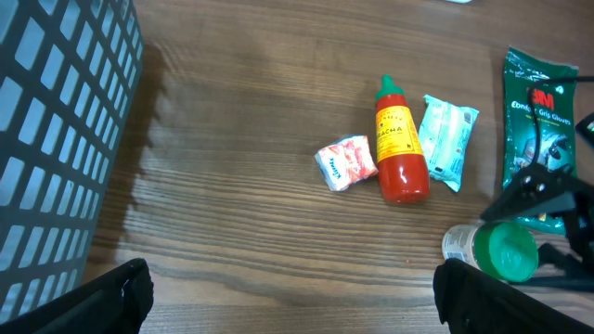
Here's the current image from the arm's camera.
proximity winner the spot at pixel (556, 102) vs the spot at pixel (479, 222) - The spot at pixel (479, 222).
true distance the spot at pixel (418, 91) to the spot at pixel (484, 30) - 7.6 inches.
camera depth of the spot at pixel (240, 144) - 15.2 inches.
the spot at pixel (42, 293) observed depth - 8.9 inches.
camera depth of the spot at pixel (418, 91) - 18.1 inches.
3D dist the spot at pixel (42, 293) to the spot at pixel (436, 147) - 17.3 inches.
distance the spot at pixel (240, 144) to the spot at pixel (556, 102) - 20.3 inches.
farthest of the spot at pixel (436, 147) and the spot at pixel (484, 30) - The spot at pixel (484, 30).
